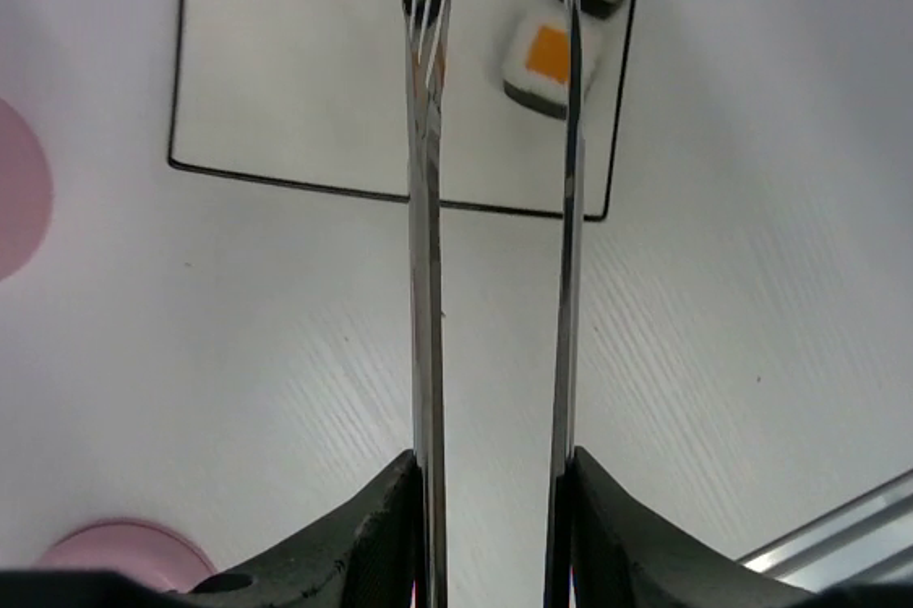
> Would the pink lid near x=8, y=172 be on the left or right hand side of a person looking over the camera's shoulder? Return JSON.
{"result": "left"}
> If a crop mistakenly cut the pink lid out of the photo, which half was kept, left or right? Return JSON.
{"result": "right"}
